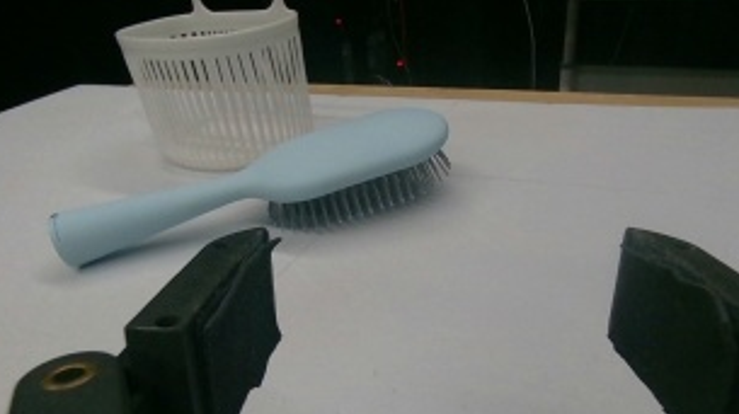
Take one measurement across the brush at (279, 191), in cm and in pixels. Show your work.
Actual span ~ 21.1 cm
Edge pixels: (62, 256), (445, 142)
Apparent span = sqrt((445 - 62)**2 + (256 - 142)**2) = 400 px
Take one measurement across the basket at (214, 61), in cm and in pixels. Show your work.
Actual span ~ 12.2 cm
Edge pixels: (138, 94), (296, 33)
Apparent span = sqrt((296 - 138)**2 + (94 - 33)**2) = 169 px
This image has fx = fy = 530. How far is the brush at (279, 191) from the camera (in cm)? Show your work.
Depth = focal length * actual span / apparent span = 530 * 21.1 / 400 = 28.0 cm
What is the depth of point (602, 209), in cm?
28.6
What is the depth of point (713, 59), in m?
1.463
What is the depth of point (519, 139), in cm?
38.0
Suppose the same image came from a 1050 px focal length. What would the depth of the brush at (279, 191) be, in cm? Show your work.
Depth = focal length * actual span / apparent span = 1050 * 21.1 / 400 = 55.4 cm
